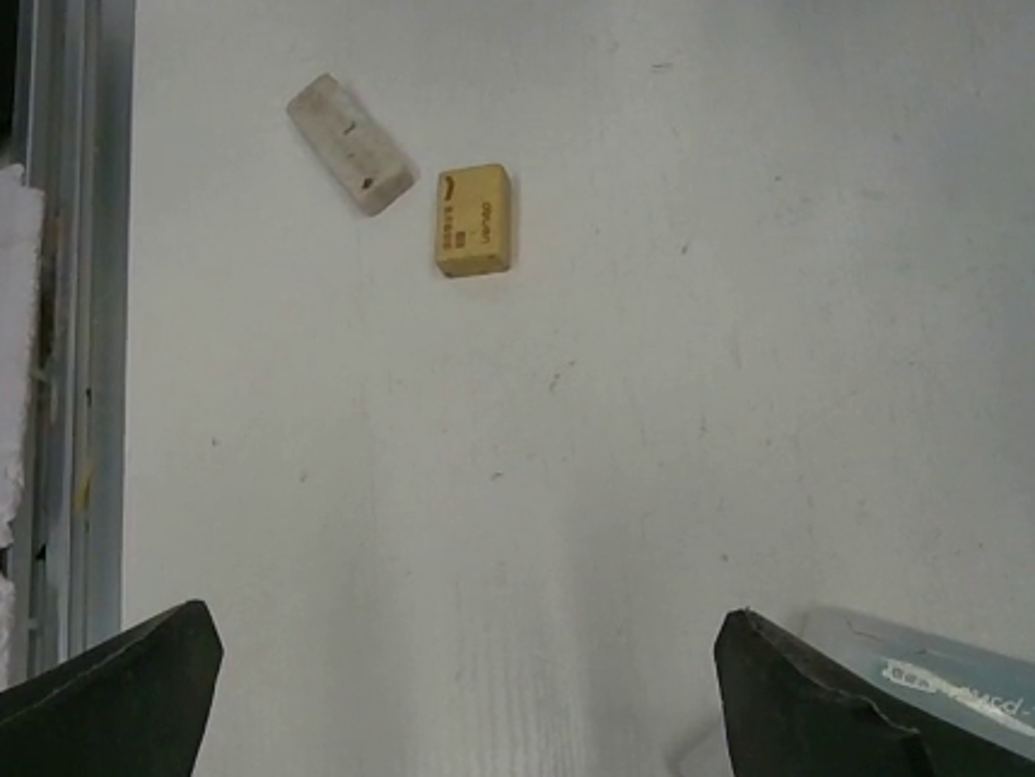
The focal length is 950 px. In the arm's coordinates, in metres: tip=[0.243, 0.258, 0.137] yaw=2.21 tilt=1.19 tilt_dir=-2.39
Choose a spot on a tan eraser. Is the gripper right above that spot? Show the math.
Tan eraser: pixel (474, 218)
Where the gripper would land: (597, 710)
Offset right in the image ≈ -0.034 m
Offset up in the image ≈ 0.151 m
Image right, in the arm's axes = (cos(yaw), sin(yaw)) = (cos(2.21), sin(2.21)) = (-0.597, 0.803)
Image up, in the arm's axes = (-sin(yaw), cos(yaw)) = (-0.803, -0.597)
Move = offset right × image right + offset up × image up = -0.034 × (-0.597, 0.803) + 0.151 × (-0.803, -0.597) = (-0.101, -0.117) m
Goal = tip + move = (0.243, 0.258) + (-0.101, -0.117) = (0.142, 0.141) m
Length of the move = √((-0.101)² + (-0.117)²) = 0.155 m
Lined up (within 0.02 m)? 0.155 ≥ 0.02, so no
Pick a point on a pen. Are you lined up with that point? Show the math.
Pen: pixel (1033, 708)
Where the gripper would land: (597, 710)
Offset right in the image ≈ 0.106 m
Offset up in the image ≈ -0.004 m
Image right, in the arm's axes = (cos(yaw), sin(yaw)) = (cos(2.21), sin(2.21)) = (-0.597, 0.803)
Image up, in the arm's axes = (-sin(yaw), cos(yaw)) = (-0.803, -0.597)
Move = offset right × image right + offset up × image up = 0.106 × (-0.597, 0.803) + (-0.004) × (-0.803, -0.597) = (-0.060, 0.088) m
Goal = tip + move = (0.243, 0.258) + (-0.060, 0.088) = (0.183, 0.346) m
Length of the move = √((-0.060)² + 0.088²) = 0.107 m
Lined up (within 0.02 m)? 0.107 ≥ 0.02, so no
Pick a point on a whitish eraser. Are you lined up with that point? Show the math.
Whitish eraser: pixel (348, 141)
Where the gripper would land: (597, 710)
Offset right in the image ≈ -0.080 m
Offset up in the image ≈ 0.191 m
Image right, in the arm's axes = (cos(yaw), sin(yaw)) = (cos(2.21), sin(2.21)) = (-0.597, 0.803)
Image up, in the arm's axes = (-sin(yaw), cos(yaw)) = (-0.803, -0.597)
Move = offset right × image right + offset up × image up = -0.080 × (-0.597, 0.803) + 0.191 × (-0.803, -0.597) = (-0.106, -0.178) m
Goal = tip + move = (0.243, 0.258) + (-0.106, -0.178) = (0.137, 0.080) m
Length of the move = √((-0.106)² + (-0.178)²) = 0.207 m
Lined up (within 0.02 m)? 0.207 ≥ 0.02, so no
